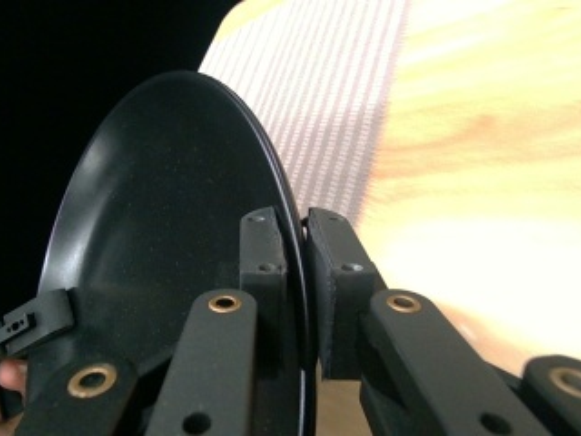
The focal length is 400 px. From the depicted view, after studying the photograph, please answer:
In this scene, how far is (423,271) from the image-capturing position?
195mm

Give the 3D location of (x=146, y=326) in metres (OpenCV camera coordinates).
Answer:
(-0.066, 0.049, 0.174)

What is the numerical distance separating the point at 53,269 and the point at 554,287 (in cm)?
26.3

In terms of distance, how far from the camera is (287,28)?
0.399m

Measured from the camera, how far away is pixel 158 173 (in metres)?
0.186

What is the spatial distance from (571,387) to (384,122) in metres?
0.217

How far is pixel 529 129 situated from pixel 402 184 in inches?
2.50

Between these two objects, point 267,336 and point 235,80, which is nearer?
point 267,336

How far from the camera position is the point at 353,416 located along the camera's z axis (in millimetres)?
187

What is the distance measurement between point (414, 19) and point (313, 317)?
261 millimetres

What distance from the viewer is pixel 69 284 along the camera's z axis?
221 mm

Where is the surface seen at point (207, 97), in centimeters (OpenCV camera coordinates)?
(-3.4, -5.0, 16.0)

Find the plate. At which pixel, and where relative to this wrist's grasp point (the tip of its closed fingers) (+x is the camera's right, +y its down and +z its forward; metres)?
(166, 237), offset (-0.056, 0.002, 0.062)

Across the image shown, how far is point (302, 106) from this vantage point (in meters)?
0.321

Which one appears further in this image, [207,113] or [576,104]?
[576,104]

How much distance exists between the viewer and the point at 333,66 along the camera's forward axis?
0.318 meters

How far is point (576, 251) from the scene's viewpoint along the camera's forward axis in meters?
0.160

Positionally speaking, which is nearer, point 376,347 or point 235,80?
point 376,347
